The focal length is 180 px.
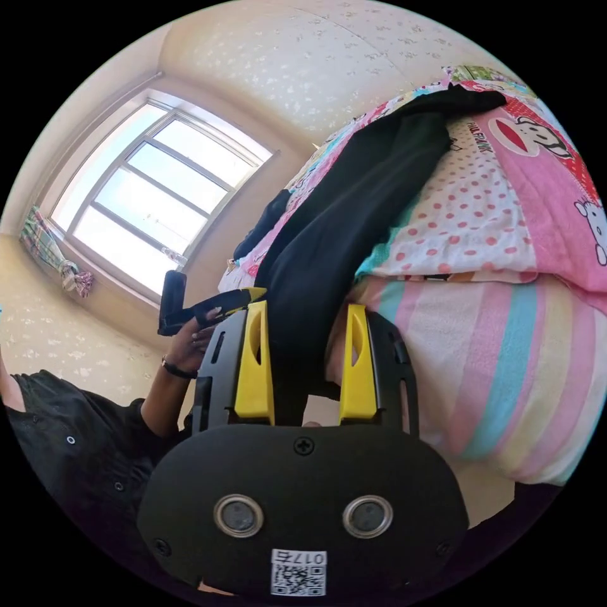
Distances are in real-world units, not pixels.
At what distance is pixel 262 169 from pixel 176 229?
3.136 feet

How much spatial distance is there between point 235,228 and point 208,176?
26.80 inches

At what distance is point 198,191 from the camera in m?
1.268

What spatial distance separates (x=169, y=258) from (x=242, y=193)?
85.6cm

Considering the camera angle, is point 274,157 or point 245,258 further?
point 274,157

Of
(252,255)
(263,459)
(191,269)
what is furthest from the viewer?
(191,269)

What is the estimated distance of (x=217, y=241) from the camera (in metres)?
1.299

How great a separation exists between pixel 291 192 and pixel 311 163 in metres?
0.399

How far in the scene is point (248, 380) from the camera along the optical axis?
2.77 inches

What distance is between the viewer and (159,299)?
123.0cm

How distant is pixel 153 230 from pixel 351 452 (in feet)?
6.142

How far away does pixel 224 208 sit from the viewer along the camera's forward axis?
4.173ft

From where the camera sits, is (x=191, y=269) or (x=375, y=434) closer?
(x=375, y=434)

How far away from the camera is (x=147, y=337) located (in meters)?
1.117

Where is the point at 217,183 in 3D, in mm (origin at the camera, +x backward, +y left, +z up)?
(-1327, 828, 1214)

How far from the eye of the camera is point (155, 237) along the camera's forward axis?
1.154m

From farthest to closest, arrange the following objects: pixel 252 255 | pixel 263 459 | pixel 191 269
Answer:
pixel 191 269 → pixel 252 255 → pixel 263 459

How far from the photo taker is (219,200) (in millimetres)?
1391

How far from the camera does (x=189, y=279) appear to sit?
1.256 meters

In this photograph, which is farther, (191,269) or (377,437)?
(191,269)

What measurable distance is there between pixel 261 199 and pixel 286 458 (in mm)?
1732

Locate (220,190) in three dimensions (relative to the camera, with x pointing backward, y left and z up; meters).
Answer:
(-1.377, 0.799, 1.164)

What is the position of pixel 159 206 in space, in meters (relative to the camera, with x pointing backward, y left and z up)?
(-1.105, 1.285, 0.927)
